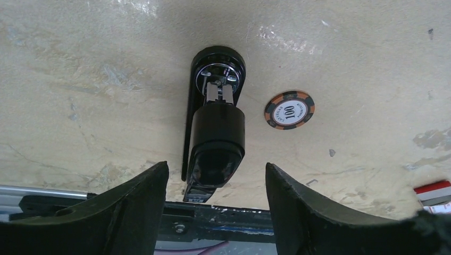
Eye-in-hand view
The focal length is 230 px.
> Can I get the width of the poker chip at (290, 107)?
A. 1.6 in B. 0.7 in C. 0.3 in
A
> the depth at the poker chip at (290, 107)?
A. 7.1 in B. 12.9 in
A
